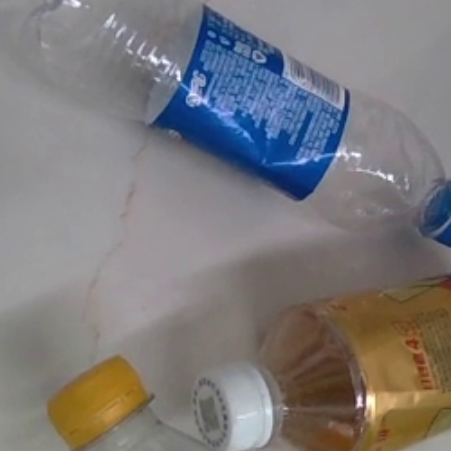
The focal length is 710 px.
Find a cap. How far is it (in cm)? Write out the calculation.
Position in the image: (105, 394)
Endpoints: (55, 429), (137, 374)
Size in pixels = sqrt((137 - 55)**2 + (429 - 374)**2) = 99 px
Actual size ~ 3.0 cm
Depth = focal length * actual size / size in pixels = 710 * 3.0 / 99 = 21.5 cm
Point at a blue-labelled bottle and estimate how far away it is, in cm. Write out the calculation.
Position in the image: (121, 38)
Endpoints: (233, 165), (288, 55)
Size in pixels = sqrt((288 - 233)**2 + (165 - 55)**2) = 123 px
Actual size ~ 5.3 cm
Depth = focal length * actual size / size in pixels = 710 * 5.3 / 123 = 30.6 cm
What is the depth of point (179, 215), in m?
0.314
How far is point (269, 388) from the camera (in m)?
0.250
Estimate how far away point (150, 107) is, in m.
0.293
